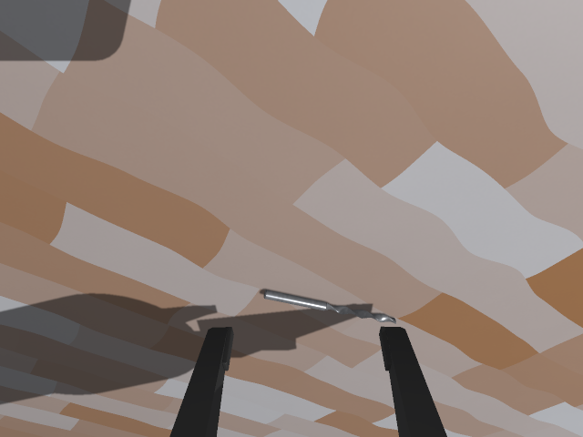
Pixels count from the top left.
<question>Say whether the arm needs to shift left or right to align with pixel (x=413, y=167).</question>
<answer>right</answer>
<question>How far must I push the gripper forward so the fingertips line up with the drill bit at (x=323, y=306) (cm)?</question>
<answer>0.9</answer>
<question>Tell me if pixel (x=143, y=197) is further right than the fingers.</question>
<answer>No</answer>
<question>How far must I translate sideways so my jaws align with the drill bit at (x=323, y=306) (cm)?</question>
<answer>right by 0.7</answer>
